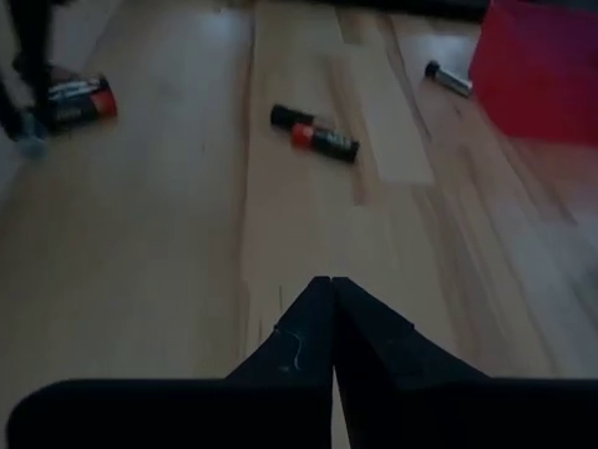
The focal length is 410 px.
**Question:** delta depth the spot at column 466, row 67 vs the spot at column 479, row 198 in cm? Use a full sentence.
**Answer:** The difference in camera distance, the spot at column 466, row 67 minus the spot at column 479, row 198, is 13.6 centimetres.

**Question:** Estimate how far from the lens the spot at column 75, row 186 is. In cm, please. Use a full sentence.
**Answer:** The z-distance from the camera to the spot at column 75, row 186 is 23.8 centimetres.

**Question:** I'd like the distance from the camera to the spot at column 224, row 26. In cm, please. Use a full sentence.
**Answer:** Along the camera's viewing axis, the spot at column 224, row 26 is 40.6 centimetres out.

**Question:** Which is more close to camera, the spot at column 168, row 317 or the spot at column 272, row 19? Use a full sentence.
**Answer:** Comparing the spot at column 168, row 317 and the spot at column 272, row 19, the smaller distance from the camera belongs to the spot at column 168, row 317.

